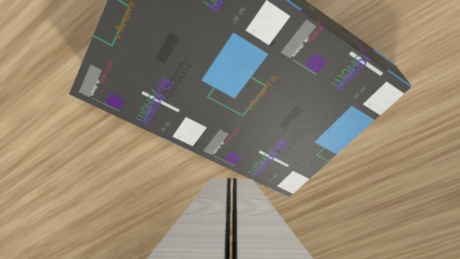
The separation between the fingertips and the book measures 12 cm.
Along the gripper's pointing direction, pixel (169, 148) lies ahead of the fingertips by 15 cm.
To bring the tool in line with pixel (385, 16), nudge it right.
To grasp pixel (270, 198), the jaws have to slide right.
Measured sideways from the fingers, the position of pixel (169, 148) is 6 cm to the left.
